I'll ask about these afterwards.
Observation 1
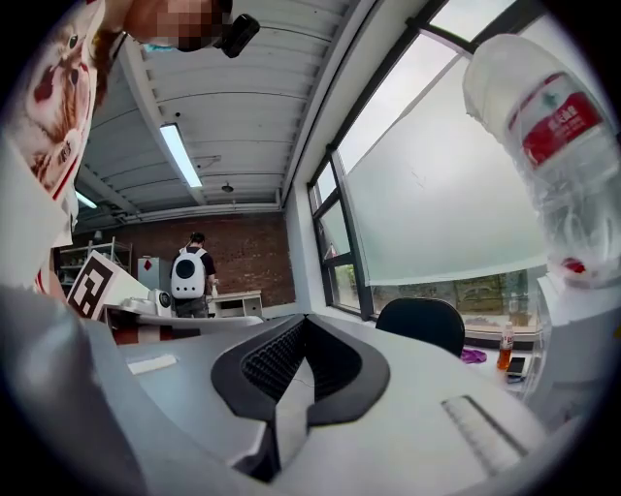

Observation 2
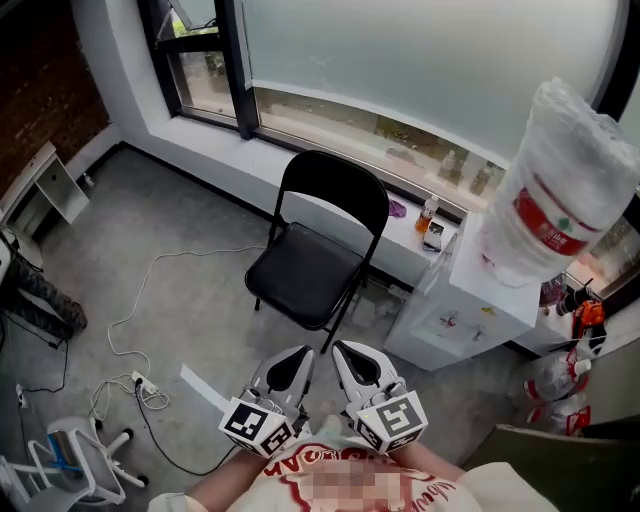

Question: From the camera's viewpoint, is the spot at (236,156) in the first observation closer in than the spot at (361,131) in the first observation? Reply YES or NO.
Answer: NO

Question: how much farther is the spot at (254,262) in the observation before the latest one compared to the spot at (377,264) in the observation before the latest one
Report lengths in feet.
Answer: 5.5 ft

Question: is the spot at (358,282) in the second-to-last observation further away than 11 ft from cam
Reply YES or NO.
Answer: NO

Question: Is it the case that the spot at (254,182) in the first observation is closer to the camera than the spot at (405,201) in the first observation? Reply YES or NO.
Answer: NO

